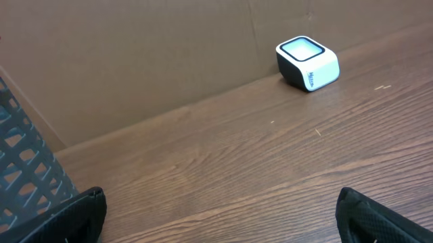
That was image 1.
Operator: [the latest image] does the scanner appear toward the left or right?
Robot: right
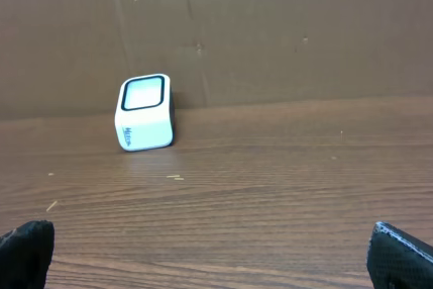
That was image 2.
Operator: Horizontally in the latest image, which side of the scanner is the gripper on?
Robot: right
